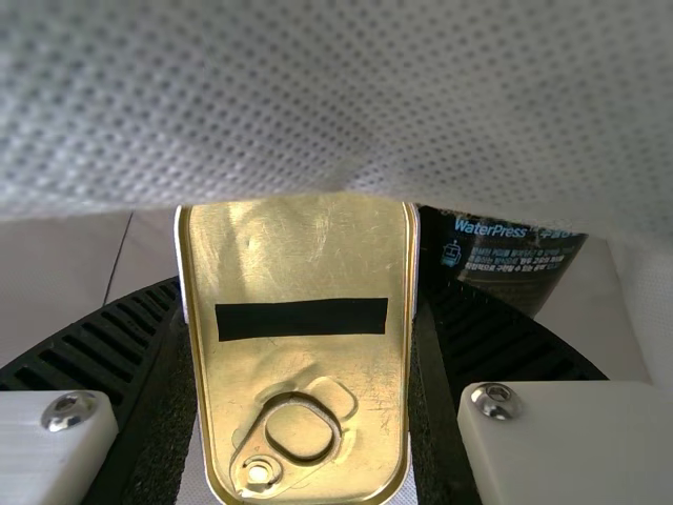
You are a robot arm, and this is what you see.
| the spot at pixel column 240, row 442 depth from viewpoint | 0.102 m |
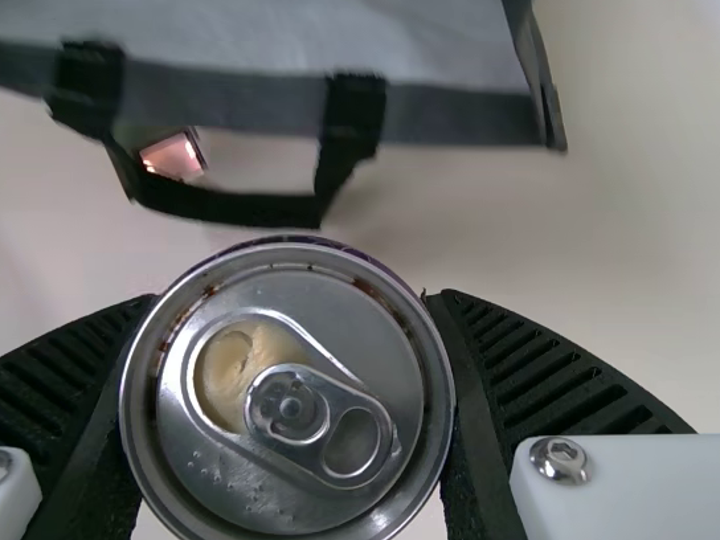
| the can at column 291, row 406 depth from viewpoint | 0.084 m |
